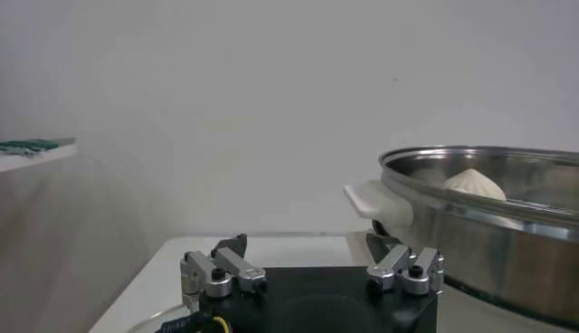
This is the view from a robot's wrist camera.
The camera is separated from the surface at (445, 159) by 39.9 cm.
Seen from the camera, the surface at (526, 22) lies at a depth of 54.1 cm.
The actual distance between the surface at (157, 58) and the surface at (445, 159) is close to 52.7 cm.
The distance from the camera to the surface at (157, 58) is 56.0 cm.
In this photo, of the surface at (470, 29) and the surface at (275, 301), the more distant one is the surface at (470, 29).
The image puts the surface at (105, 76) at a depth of 56.8 cm.
